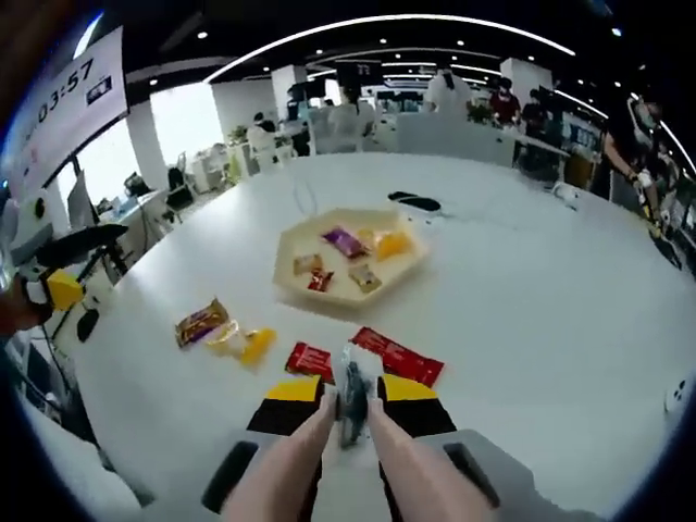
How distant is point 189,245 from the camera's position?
0.45 meters

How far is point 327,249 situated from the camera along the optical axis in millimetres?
350

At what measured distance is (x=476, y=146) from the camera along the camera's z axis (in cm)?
77.0

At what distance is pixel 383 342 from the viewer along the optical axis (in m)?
0.21

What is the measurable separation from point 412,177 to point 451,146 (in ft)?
1.38

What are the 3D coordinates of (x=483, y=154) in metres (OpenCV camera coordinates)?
(0.555, -0.486, 0.773)

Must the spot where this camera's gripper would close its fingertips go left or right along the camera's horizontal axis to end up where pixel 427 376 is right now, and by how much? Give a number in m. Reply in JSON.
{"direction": "right", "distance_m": 0.056}

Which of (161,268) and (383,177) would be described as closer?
(161,268)

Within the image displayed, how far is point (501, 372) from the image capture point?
17.6 centimetres

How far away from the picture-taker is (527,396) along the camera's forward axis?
14.8 cm

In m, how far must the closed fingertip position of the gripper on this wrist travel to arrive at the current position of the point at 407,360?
0.08

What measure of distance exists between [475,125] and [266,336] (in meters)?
1.05

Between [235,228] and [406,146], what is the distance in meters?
0.78

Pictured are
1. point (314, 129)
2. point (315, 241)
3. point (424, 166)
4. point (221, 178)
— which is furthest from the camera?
point (221, 178)

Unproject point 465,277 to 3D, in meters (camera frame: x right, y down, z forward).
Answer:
(0.153, 0.011, 0.283)

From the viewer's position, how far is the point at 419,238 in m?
0.31

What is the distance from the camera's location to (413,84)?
14.829 feet

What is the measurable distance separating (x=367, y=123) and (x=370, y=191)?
178.2 cm

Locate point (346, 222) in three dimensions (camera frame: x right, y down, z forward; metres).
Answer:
(-0.010, -0.080, 0.388)

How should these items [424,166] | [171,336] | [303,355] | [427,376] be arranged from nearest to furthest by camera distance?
[427,376]
[303,355]
[171,336]
[424,166]

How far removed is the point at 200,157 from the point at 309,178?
4.39 m

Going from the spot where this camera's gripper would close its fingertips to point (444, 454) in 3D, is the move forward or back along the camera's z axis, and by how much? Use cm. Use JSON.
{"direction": "back", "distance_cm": 8.3}

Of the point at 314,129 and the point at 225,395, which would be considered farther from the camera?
the point at 314,129

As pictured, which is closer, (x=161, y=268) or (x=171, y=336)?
(x=171, y=336)

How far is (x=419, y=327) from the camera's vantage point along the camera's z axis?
23.6 centimetres

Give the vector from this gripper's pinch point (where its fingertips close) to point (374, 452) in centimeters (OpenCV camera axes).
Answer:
(0.7, 9.4, 1.5)

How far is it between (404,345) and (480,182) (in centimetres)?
57.1
